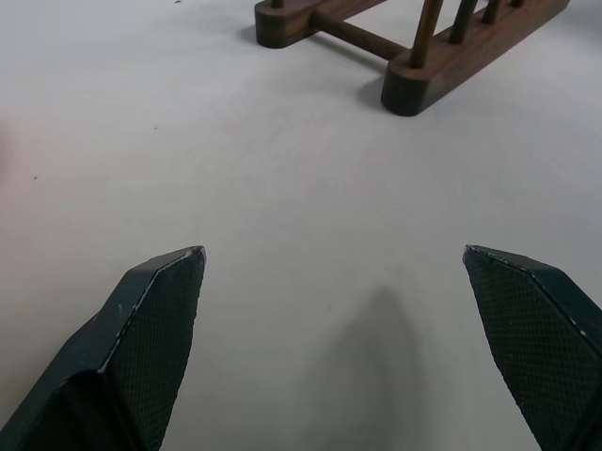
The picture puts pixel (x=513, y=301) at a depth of 7.9 centimetres.
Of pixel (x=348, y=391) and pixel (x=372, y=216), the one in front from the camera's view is pixel (x=348, y=391).
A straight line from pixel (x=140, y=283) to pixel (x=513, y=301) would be 7.7 centimetres long.
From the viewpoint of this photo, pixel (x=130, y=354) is 6.2 centimetres away.
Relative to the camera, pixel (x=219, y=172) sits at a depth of 15.0 centimetres.
